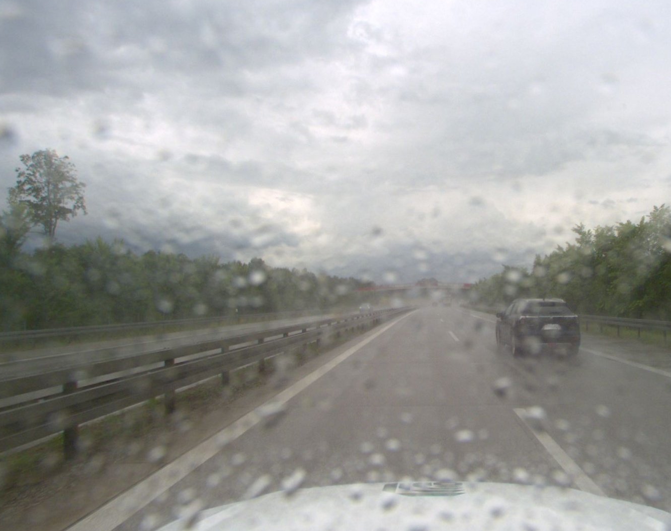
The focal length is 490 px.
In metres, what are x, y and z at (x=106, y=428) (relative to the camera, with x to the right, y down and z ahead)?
(-2.74, 2.01, 6.47)

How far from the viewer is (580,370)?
32.8ft

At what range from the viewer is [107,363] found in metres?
6.06

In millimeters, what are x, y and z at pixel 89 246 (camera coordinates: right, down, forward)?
(-14071, -989, 31856)

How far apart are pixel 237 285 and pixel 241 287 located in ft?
1.35

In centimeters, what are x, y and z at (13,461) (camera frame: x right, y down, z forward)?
(-325, 202, 556)

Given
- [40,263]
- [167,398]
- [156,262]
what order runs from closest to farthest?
[167,398] → [40,263] → [156,262]

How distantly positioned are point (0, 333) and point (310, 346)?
16.2 m

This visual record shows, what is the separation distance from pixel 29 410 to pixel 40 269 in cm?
2598

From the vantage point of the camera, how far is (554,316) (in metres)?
10.4

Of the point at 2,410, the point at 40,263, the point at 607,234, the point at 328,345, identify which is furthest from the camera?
the point at 607,234

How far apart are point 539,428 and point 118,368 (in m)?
4.95

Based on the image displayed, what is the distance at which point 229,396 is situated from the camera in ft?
27.9

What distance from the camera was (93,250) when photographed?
105 feet

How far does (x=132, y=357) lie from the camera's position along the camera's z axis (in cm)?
639

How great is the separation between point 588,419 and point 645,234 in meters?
18.5

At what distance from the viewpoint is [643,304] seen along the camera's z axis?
2038 centimetres

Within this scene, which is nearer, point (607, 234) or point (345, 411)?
point (345, 411)

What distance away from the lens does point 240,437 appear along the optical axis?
18.9 ft

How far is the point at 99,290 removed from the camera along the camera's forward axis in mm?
32193

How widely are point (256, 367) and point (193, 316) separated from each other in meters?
29.7

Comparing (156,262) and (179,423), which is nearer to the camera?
(179,423)

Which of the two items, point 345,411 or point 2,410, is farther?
point 345,411
